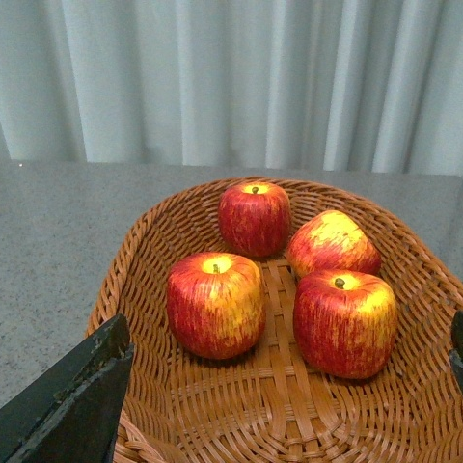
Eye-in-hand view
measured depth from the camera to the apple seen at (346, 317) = 22.7cm
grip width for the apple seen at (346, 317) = 6.5cm
